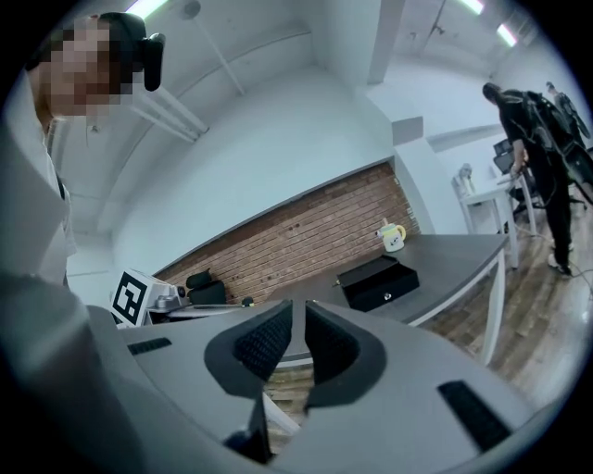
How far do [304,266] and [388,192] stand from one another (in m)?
1.047

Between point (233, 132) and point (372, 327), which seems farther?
point (233, 132)

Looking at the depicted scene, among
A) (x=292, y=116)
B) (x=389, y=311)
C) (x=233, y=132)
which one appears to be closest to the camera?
(x=389, y=311)

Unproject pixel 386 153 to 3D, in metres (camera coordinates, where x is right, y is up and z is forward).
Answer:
(0.790, 0.727, 1.024)

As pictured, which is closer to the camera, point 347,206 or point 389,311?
point 389,311

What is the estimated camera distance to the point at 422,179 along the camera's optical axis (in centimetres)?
90.9

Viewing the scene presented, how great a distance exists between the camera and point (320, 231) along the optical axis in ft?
4.069

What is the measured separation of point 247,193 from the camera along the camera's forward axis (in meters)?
1.213

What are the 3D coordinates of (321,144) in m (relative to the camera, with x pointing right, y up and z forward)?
(0.211, 0.799, 1.113)

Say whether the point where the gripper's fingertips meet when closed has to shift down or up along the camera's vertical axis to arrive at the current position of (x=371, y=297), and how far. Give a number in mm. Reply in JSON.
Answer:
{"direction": "down", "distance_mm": 139}

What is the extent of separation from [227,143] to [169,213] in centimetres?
113.8

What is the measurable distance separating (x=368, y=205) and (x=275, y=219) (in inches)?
33.98

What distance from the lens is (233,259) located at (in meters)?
1.376

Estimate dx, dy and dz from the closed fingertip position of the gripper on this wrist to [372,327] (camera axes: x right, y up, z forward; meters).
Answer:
(0.047, 0.003, -0.045)

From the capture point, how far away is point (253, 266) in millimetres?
1340

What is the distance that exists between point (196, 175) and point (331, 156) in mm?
1460

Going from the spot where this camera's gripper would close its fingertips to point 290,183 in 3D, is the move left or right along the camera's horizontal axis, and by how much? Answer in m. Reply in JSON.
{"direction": "left", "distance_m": 0.059}

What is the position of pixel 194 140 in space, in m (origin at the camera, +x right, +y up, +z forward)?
(-1.333, 1.211, 1.344)

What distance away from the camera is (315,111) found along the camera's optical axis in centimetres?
112.4

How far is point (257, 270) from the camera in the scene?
1.332m

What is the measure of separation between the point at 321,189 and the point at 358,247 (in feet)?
2.050

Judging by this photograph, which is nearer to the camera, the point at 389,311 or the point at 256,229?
the point at 389,311

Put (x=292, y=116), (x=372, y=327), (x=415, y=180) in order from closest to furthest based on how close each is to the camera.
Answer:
1. (x=372, y=327)
2. (x=415, y=180)
3. (x=292, y=116)

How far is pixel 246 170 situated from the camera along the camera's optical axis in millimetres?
1221

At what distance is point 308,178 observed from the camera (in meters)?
1.128

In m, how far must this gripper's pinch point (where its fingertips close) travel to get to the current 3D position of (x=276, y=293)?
0.979

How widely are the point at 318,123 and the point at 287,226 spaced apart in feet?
3.395
